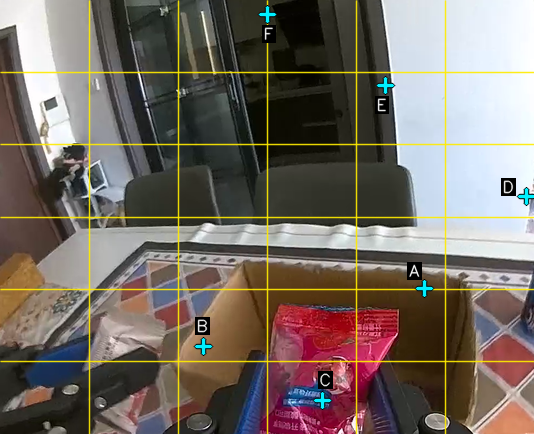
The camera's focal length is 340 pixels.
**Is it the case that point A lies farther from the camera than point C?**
yes

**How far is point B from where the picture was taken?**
about 28.3 centimeters

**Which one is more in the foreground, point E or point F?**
point E

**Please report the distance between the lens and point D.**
about 109.9 centimeters

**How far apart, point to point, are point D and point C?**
about 147.7 centimeters

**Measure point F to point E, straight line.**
about 266.4 centimeters

